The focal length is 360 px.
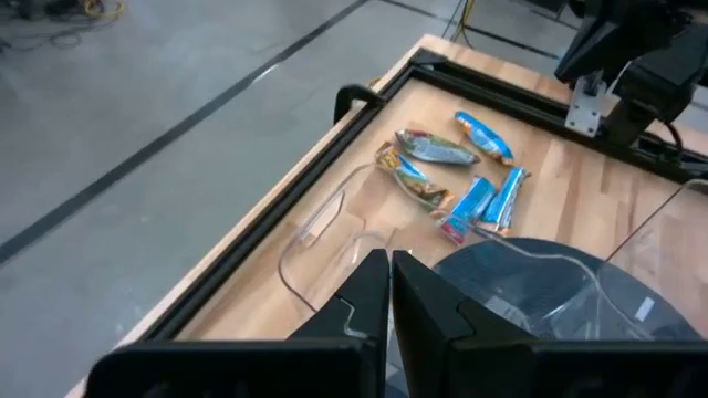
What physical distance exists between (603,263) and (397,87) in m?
0.414

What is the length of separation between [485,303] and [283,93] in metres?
1.829

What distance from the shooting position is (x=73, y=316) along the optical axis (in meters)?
1.158

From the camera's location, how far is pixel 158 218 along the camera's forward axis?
4.652 feet

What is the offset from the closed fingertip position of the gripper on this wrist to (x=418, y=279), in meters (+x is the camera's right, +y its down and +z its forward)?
(0.004, -0.001, -0.026)

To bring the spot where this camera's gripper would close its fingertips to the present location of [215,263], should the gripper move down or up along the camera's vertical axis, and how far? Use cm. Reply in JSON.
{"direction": "down", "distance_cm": 4.7}

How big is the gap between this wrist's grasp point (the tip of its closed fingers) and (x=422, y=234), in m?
0.356

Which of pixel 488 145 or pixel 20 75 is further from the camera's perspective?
pixel 20 75

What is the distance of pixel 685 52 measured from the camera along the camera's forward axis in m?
0.473

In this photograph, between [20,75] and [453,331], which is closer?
[453,331]

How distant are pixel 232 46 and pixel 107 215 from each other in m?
1.337

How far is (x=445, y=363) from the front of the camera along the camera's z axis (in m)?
0.060

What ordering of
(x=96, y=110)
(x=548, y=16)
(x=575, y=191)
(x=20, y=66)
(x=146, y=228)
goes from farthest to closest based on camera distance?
(x=548, y=16)
(x=20, y=66)
(x=96, y=110)
(x=146, y=228)
(x=575, y=191)

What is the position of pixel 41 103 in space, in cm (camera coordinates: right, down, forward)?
(-159.3, -50.0, 178.7)

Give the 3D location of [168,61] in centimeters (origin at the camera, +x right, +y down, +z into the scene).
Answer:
(-111.0, -83.2, 209.1)

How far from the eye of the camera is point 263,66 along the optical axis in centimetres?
212.9

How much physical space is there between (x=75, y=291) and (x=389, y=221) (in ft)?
4.202

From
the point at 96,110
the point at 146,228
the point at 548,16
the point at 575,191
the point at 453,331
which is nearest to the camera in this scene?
the point at 453,331

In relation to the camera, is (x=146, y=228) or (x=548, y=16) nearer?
(x=146, y=228)

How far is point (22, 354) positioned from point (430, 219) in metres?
1.338

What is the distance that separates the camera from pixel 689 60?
1.542 feet

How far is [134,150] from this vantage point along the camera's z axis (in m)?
1.634

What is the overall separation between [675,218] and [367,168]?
45.1 cm

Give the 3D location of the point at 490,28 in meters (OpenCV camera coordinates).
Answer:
(1.013, -1.325, 2.701)

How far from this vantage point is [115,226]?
4.531ft

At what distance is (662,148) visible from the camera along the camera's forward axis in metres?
0.577

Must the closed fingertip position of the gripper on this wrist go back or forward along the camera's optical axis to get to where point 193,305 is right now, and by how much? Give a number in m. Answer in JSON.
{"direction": "forward", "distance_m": 0.253}
